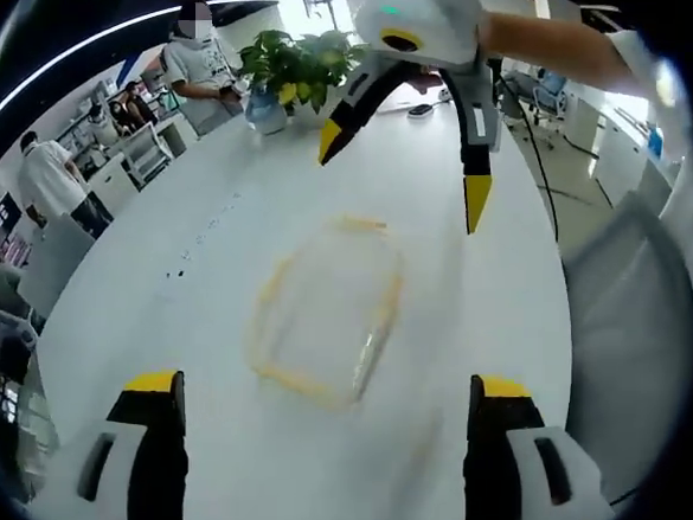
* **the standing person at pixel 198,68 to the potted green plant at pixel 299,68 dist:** 92.0 cm
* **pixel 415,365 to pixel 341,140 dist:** 23.2 cm
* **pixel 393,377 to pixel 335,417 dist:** 7.0 cm
